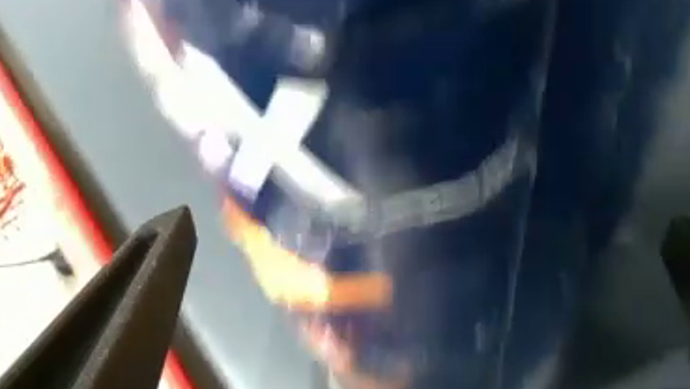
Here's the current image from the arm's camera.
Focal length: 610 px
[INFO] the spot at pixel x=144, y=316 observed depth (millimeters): 99
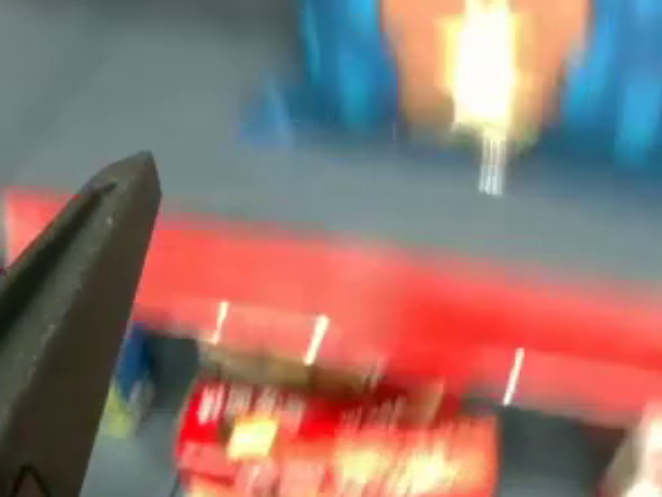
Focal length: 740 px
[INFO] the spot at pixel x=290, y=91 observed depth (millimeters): 355
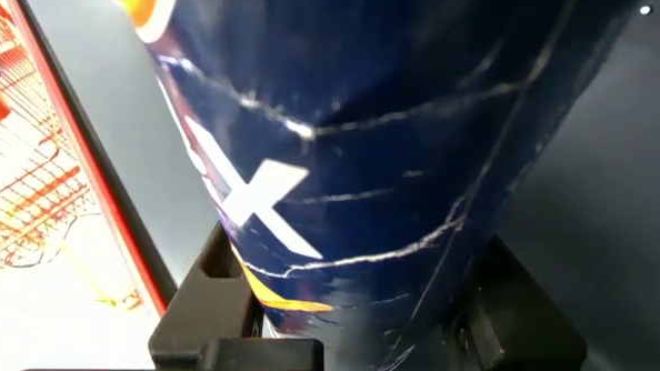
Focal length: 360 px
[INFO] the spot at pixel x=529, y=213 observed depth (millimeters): 186
